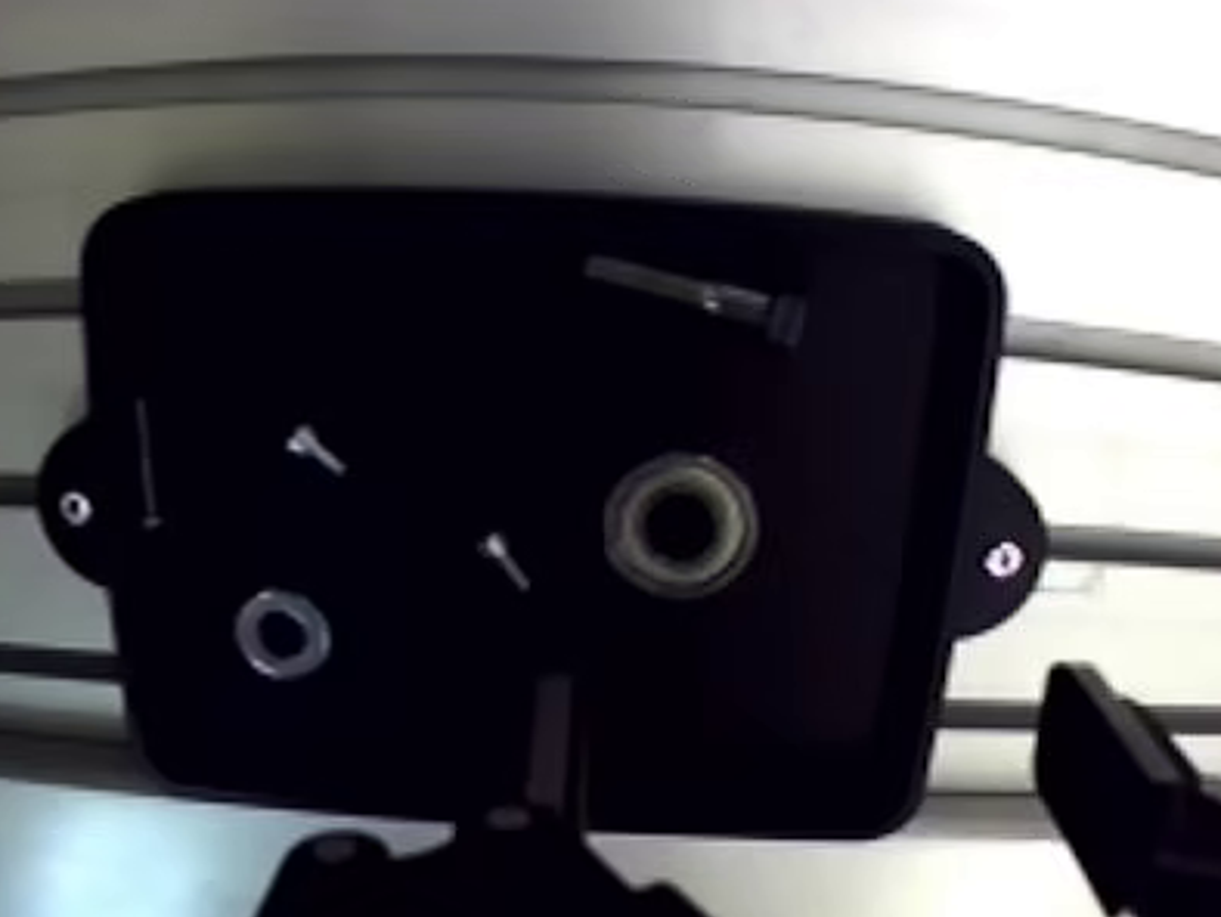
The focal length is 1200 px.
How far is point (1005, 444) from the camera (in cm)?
27.0
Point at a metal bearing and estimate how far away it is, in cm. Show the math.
Position in the image: (274, 605)
Opposite edges: (247, 601), (315, 668)
Size in pixels = sqrt((315 - 247)**2 + (668 - 601)**2) = 95 px
True size ~ 2.3 cm
Distance = focal length * true size / size in pixels = 1200 * 2.3 / 95 = 29.1 cm
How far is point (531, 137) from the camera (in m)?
0.244
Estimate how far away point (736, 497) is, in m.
0.261
